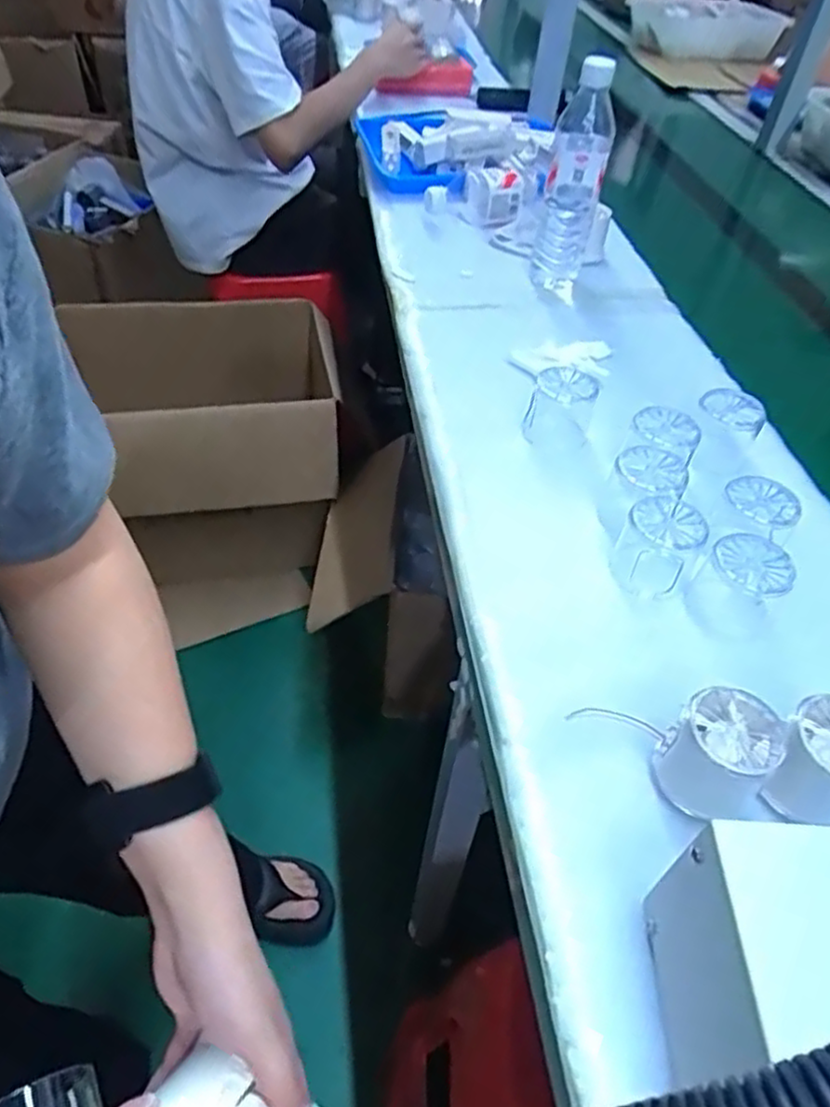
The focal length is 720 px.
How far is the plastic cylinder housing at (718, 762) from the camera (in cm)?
40.9
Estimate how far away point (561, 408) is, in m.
0.625
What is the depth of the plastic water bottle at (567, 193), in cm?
80.3
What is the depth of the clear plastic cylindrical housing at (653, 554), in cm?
53.1
